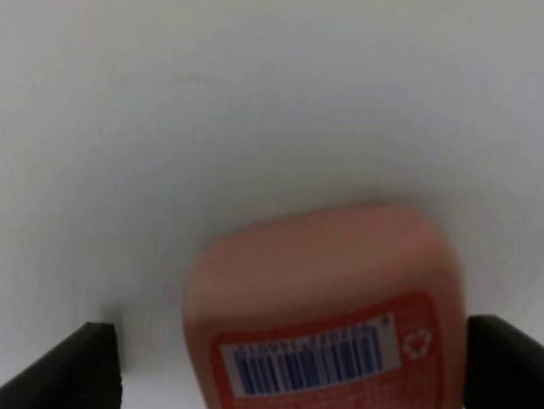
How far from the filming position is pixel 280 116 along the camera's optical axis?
10.9 centimetres

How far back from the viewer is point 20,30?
0.329 feet

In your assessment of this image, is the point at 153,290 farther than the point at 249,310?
Yes

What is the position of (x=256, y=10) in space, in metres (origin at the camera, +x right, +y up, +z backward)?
(-0.003, 0.037, -0.102)

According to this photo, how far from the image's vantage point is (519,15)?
0.346 ft

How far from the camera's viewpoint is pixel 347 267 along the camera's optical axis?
9.6 centimetres

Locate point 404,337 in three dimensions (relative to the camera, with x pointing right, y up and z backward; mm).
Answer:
(24, -24, -96)

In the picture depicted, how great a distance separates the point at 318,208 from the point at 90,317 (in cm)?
5.8

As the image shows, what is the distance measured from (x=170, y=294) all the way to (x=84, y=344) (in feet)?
0.073

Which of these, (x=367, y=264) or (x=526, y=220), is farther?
(x=526, y=220)

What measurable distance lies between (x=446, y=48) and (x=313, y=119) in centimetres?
3.0

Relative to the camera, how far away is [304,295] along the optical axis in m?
0.094

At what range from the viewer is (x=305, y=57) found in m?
0.106

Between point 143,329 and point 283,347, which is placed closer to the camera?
point 283,347

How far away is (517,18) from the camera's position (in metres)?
0.106

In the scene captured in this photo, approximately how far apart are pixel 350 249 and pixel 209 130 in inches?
1.49

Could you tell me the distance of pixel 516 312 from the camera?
130 mm

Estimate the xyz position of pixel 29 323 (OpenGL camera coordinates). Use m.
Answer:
(-0.055, -0.027, -0.122)

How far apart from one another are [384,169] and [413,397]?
4.6cm

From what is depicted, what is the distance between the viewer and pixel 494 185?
118 mm
